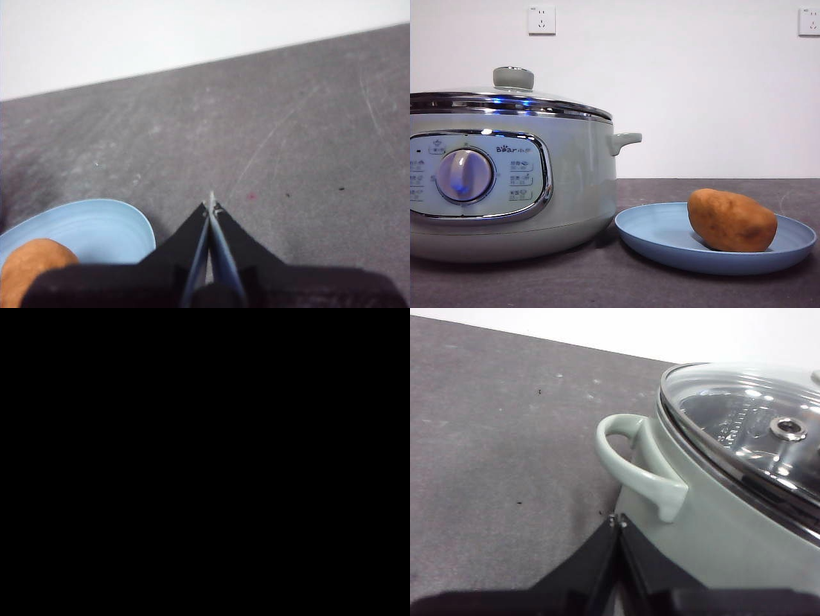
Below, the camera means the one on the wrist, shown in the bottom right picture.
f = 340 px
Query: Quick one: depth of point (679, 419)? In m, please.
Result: 0.182
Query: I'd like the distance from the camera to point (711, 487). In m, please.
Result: 0.159
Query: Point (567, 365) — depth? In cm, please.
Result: 60.9
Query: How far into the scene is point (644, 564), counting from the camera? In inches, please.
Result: 3.6
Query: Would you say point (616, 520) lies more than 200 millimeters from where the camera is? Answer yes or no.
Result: no
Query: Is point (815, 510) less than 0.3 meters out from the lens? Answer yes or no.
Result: yes
